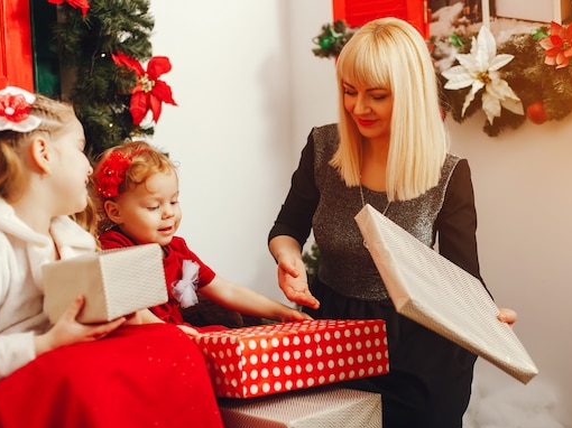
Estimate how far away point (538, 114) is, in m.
2.562
